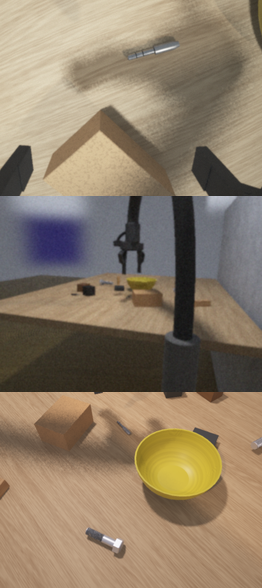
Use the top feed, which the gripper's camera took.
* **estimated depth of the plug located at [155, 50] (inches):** 9.4
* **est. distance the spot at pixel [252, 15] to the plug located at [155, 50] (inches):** 5.4
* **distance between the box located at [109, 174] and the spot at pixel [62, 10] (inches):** 7.0
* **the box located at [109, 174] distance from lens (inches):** 8.8
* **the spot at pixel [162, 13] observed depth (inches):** 9.4
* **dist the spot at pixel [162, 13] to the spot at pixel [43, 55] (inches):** 5.4
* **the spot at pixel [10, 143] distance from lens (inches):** 10.3
